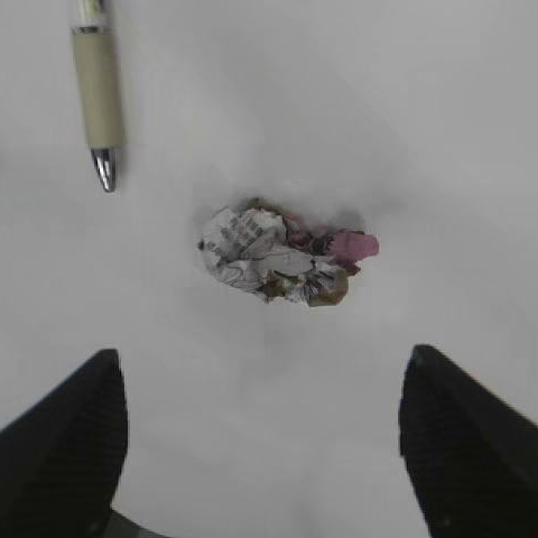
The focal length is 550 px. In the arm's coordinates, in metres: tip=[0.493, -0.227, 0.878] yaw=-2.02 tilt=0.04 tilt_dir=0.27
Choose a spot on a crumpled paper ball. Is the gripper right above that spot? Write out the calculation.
Crumpled paper ball: pixel (283, 254)
Where the gripper would land: (262, 231)
Offset right in the image ≈ 0.007 m
Offset up in the image ≈ -0.008 m
Image right, in the arm's axes = (cos(yaw), sin(yaw)) = (cos(-2.02), sin(-2.02)) = (-0.434, -0.901)
Image up, in the arm's axes = (-sin(yaw), cos(yaw)) = (0.901, -0.434)
Move = offset right × image right + offset up × image up = 0.007 × (-0.434, -0.901) + (-0.008) × (0.901, -0.434) = (-0.010, -0.003) m
Target = tip + move = (0.493, -0.227) + (-0.010, -0.003) = (0.483, -0.230) m
Distance to move = √((-0.010)² + (-0.003)²) = 0.010 m
Lined up (within 0.02 m)? 0.010 < 0.02, so yes
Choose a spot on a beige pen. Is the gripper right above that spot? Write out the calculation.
Beige pen: pixel (94, 96)
Where the gripper would land: (262, 231)
Offset right in the image ≈ -0.057 m
Offset up in the image ≈ 0.045 m
Image right, in the arm's axes = (cos(yaw), sin(yaw)) = (cos(-2.02), sin(-2.02)) = (-0.434, -0.901)
Image up, in the arm's axes = (-sin(yaw), cos(yaw)) = (0.901, -0.434)
Move = offset right × image right + offset up × image up = -0.057 × (-0.434, -0.901) + 0.045 × (0.901, -0.434) = (0.065, 0.032) m
Target = tip + move = (0.493, -0.227) + (0.065, 0.032) = (0.558, -0.195) m
Distance to move = √(0.065² + 0.032²) = 0.072 m
Lined up (within 0.02 m)? 0.072 ≥ 0.02, so no
